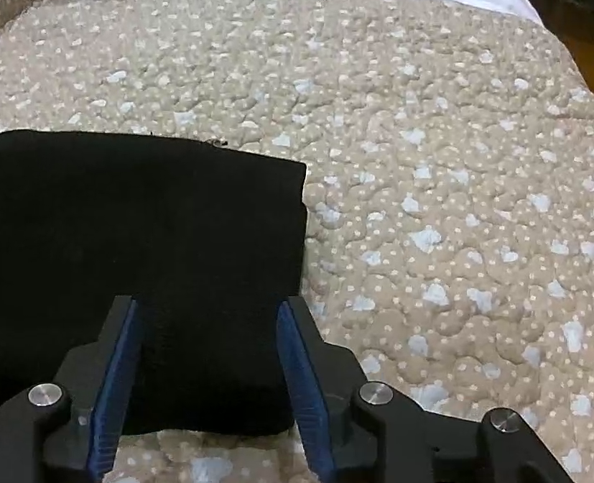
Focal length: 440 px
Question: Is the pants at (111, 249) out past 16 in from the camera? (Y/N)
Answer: N

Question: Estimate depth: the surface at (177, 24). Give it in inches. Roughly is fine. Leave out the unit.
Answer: 17

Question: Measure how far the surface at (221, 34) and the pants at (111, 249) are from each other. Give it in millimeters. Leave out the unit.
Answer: 319

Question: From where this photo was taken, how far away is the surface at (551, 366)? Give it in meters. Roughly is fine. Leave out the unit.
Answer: 0.19

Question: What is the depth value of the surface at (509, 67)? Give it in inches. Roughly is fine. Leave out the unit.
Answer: 15

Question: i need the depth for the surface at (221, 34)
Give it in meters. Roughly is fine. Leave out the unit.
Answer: 0.41

